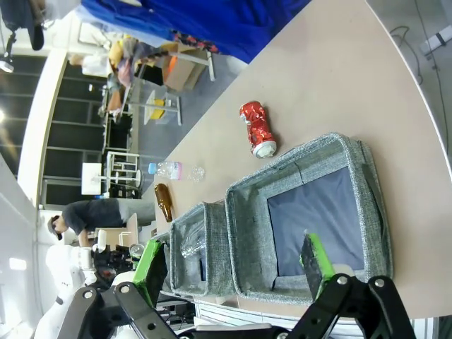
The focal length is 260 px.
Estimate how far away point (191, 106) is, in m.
2.883
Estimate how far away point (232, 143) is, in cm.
66.4
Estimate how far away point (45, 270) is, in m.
4.106
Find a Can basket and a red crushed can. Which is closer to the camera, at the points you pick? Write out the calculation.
Can basket: pixel (364, 198), depth ~ 28.4 cm
Red crushed can: pixel (256, 128), depth ~ 52.2 cm
Compare the depths: 28.4 < 52.2
Answer: Can basket
